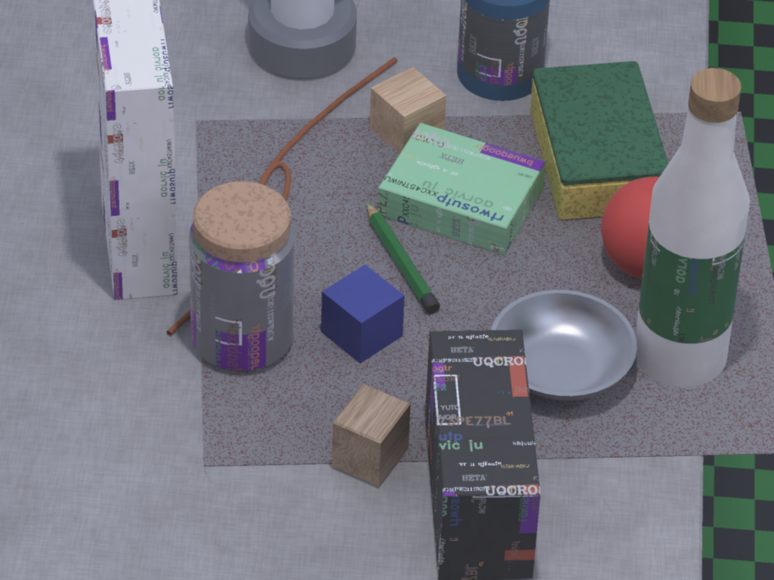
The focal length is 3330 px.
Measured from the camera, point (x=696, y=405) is 2.11 m away.
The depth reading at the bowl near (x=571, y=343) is 2.14 m.
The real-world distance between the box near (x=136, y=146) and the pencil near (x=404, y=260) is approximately 0.21 m.
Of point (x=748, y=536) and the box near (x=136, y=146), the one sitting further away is point (x=748, y=536).
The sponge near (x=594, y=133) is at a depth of 2.23 m.
